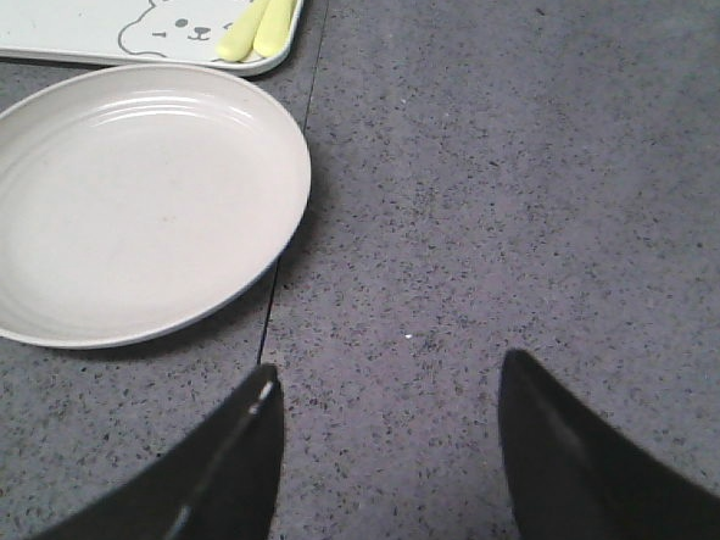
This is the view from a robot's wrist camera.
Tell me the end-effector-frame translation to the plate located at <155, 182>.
Left 13.7 cm, then down 2.1 cm, then forward 24.5 cm
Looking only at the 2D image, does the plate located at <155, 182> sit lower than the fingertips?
No
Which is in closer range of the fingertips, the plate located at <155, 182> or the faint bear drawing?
The plate
